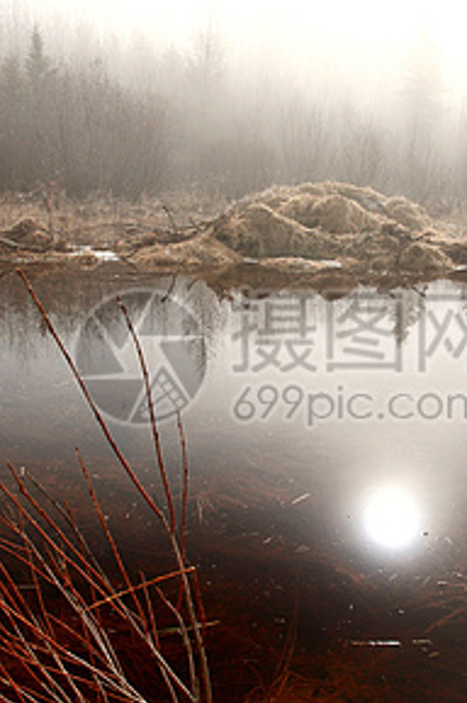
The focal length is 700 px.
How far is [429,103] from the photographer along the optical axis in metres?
36.7

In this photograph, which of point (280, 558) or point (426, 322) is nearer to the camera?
point (280, 558)

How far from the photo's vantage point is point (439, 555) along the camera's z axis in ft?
10.2

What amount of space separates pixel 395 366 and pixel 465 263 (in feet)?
26.8

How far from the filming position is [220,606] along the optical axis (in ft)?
9.18

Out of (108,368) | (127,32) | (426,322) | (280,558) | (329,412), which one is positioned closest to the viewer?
(280,558)

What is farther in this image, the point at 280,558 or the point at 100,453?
the point at 100,453

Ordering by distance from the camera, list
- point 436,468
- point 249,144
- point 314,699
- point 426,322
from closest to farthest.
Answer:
point 314,699 < point 436,468 < point 426,322 < point 249,144

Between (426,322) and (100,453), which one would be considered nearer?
(100,453)

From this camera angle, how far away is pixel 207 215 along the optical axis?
64.9 feet

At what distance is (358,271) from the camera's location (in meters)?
12.7

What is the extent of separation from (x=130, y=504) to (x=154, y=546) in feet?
1.50

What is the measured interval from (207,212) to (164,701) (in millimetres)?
18987

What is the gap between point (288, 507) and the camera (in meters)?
3.59

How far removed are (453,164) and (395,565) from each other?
2952cm

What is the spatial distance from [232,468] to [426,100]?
1450 inches

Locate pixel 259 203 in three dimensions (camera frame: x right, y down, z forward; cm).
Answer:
(57, -311, 1473)

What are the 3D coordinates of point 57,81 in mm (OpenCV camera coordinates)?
(-6987, -10847, 28902)

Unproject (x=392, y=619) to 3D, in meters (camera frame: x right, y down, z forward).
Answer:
(0.62, 1.03, 2.67)

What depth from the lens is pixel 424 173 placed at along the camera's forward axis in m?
23.6

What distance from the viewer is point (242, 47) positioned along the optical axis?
1671 inches

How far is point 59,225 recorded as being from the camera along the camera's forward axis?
16739mm

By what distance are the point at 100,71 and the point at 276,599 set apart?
32.3 metres
